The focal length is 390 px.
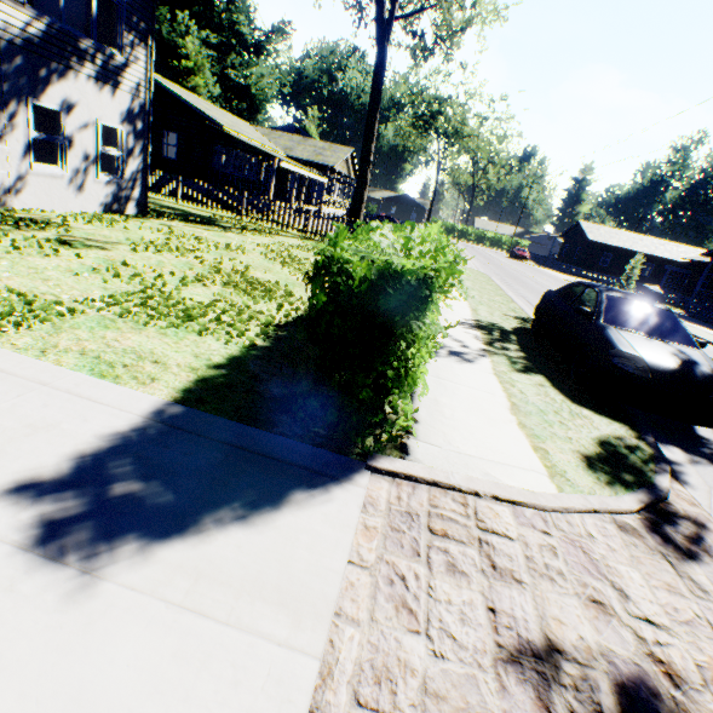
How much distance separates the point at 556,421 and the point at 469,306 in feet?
21.1

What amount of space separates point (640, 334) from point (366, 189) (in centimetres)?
1496

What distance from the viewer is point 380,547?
253 cm

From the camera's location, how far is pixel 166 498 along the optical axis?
8.23 feet

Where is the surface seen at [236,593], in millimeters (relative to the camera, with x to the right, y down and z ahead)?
(-621, 1230, 2046)

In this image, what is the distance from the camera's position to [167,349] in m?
4.47

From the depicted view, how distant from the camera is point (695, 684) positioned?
6.90 ft

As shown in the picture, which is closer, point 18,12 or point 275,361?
point 275,361

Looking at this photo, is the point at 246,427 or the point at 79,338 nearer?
the point at 246,427

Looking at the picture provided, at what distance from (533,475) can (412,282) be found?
2188 millimetres

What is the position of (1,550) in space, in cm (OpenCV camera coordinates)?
(-178, 97, 199)

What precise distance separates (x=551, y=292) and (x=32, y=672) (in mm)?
10027

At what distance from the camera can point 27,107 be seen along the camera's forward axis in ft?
29.7

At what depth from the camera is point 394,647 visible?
197 cm

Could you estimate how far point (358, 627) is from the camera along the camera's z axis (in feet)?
6.67

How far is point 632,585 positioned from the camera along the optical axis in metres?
2.65

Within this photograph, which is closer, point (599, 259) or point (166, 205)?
point (166, 205)

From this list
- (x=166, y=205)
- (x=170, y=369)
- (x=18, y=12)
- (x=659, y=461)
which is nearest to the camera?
(x=170, y=369)

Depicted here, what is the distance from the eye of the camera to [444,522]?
2849 millimetres

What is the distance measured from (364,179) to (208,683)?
19.2 m

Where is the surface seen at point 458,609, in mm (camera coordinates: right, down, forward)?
(579, 1435, 2226)

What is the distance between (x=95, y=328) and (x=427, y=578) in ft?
14.5

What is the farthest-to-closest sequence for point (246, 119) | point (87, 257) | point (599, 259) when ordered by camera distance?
point (246, 119), point (599, 259), point (87, 257)
